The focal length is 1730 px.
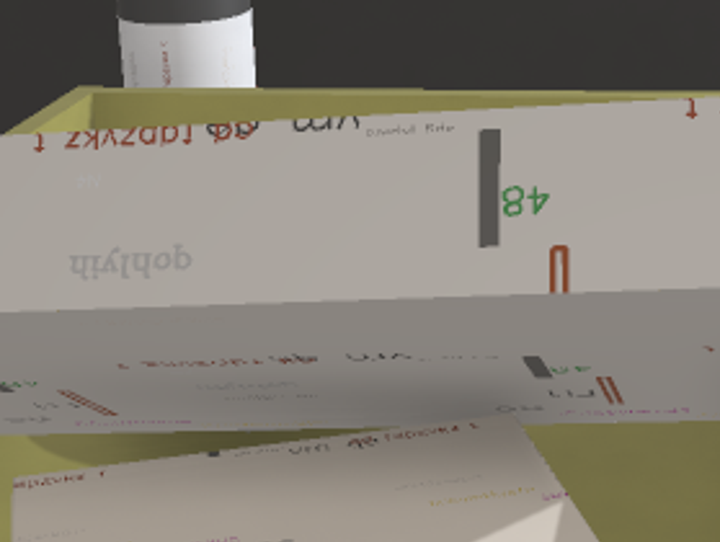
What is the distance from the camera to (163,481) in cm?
58.5

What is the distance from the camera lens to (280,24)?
3.700 feet

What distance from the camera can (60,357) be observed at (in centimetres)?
54.6

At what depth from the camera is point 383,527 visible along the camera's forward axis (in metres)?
0.546

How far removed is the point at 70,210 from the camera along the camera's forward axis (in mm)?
492

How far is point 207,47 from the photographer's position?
975mm

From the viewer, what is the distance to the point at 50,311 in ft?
1.595

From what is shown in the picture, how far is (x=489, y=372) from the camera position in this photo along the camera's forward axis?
0.554 metres
